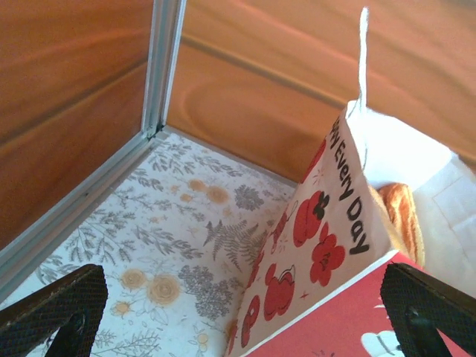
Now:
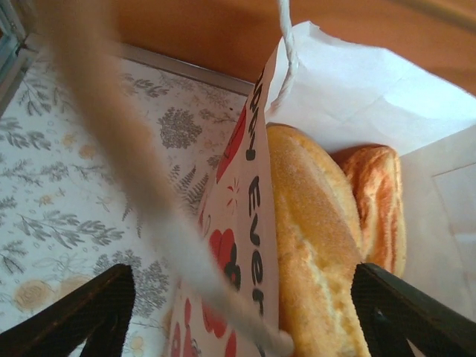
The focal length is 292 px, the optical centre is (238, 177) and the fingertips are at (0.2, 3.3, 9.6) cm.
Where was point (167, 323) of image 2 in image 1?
[228, 330]
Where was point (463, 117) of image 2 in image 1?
[441, 158]
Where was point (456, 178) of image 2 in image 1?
[446, 193]
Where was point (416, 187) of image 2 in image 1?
[425, 207]
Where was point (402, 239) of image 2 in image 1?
[420, 237]
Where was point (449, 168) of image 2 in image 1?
[441, 189]
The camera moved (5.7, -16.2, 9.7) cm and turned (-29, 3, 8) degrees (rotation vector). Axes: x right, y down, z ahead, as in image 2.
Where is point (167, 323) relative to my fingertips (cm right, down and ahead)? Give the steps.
Match in image 1: (228, 330)
Lens distortion: small
With the camera's turn undone = (228, 330) rotated by (29, -3, -8) degrees = (224, 172)
Shift in y = 172 - 323 = -151 px
Pixels from centre = 172 - 177 = -5 px
Depth = (focal length × move down - pixels from centre × move ahead) / shift = (292 × (-16.2) - (-5) × 9.7) / (-151) = (-4730.4 - (-48.5)) / (-151) = -4681.9 / (-151) = 31.0 cm
Right of the camera ≈ -7.6 cm
Down from the camera ≈ 15.7 cm
From the fingertips = (right, down, depth) - fingertips = (-7.6, 15.7, 31.0) - (0.2, 3.3, 9.6) = (-7.8, 12.4, 21.4) cm
Between the fingers? no
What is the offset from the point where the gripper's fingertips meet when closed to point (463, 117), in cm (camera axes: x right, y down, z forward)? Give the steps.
Match in image 1: (441, 158)
Lens distortion: small
With the camera's turn undone = (441, 158) rotated by (29, -3, -8) degrees = (442, -41)
Shift in y = -41 - 117 = -158 px
Pixels from centre = -41 - 177 = -218 px
Depth = (focal length × move down - pixels from centre × move ahead) / shift = (292 × (-16.2) - (-218) × 9.7) / (-158) = (-4730.4 - (-2114.6)) / (-158) = -2615.8 / (-158) = 16.6 cm
Right of the camera ≈ 13.0 cm
Down from the camera ≈ -3.5 cm
From the fingertips = (right, down, depth) - fingertips = (13.0, -3.5, 16.6) - (0.2, 3.3, 9.6) = (12.8, -6.8, 7.0) cm
Between the fingers? no
